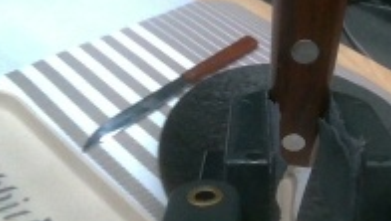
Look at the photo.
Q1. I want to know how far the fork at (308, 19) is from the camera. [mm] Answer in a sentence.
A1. It's about 81 mm away.

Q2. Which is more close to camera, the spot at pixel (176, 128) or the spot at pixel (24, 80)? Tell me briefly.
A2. Looks like the spot at pixel (176, 128).

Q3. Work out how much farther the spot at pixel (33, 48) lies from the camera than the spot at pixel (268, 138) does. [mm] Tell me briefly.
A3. Roughly 324 mm farther from the camera.

